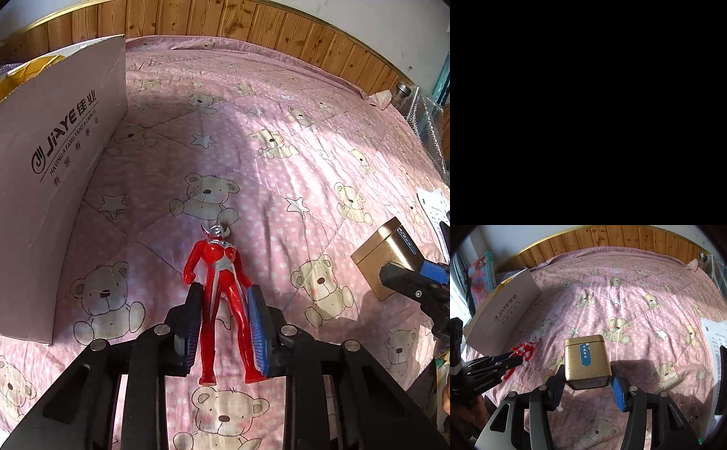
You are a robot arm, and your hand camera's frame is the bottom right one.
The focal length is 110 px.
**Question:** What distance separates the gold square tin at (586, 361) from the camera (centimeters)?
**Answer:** Close to 10.2cm.

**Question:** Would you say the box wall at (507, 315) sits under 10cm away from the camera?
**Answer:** no

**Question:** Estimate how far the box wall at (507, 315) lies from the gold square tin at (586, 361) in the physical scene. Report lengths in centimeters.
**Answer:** ~28.9cm

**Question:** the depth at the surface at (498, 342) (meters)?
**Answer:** It's 0.226m away.

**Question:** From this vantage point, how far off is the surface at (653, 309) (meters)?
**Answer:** Estimated at 0.206m.

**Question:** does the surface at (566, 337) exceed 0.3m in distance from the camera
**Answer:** no

